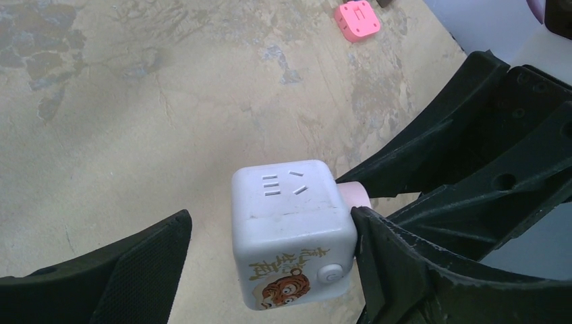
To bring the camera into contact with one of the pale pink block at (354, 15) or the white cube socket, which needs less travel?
the white cube socket

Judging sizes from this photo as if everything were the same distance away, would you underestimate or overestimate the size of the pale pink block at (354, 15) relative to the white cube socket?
underestimate

